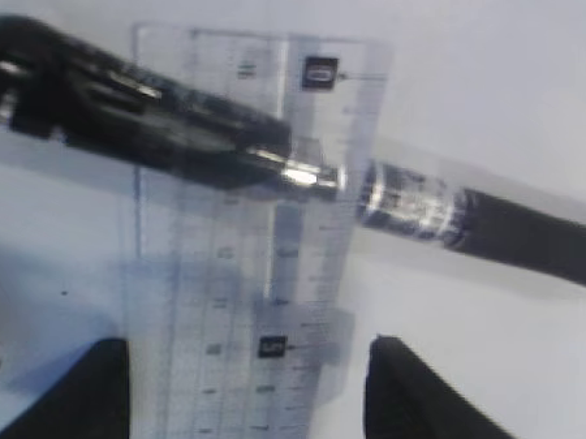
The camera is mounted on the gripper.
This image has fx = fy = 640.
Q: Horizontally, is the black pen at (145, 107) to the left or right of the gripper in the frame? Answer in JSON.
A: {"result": "left"}
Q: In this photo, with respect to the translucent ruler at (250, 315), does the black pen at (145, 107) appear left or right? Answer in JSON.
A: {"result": "left"}
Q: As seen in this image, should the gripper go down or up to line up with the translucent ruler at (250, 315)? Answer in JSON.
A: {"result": "up"}
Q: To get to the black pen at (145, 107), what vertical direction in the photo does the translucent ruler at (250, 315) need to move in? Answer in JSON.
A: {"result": "up"}
